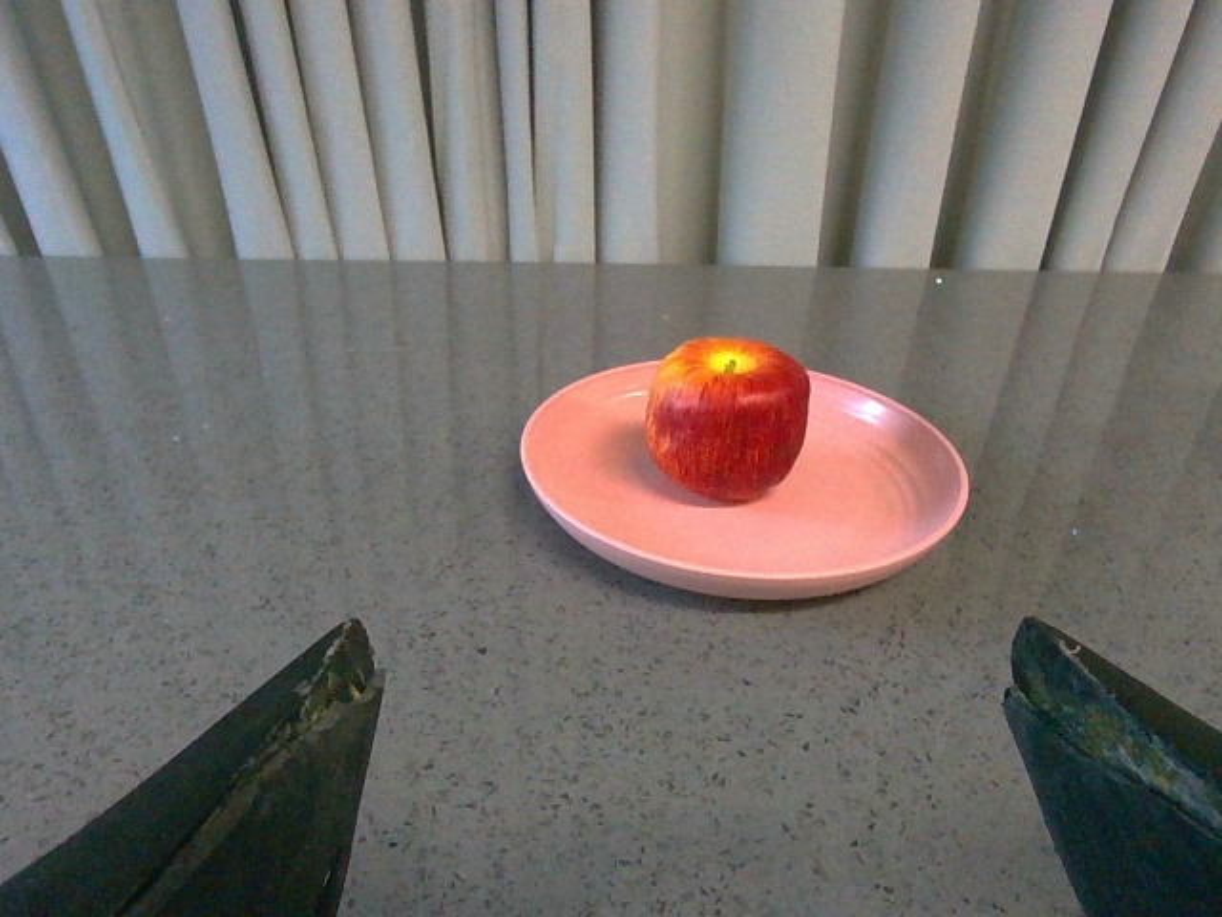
Q: Of right or left, which half of the picture lacks the part of the plate at (x=879, y=518)? Format: JSON
A: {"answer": "left"}
Q: If this photo were printed mirror-reversed across a two-page spread, which page would the plate at (x=879, y=518) be on, left or right? Format: JSON
A: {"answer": "left"}
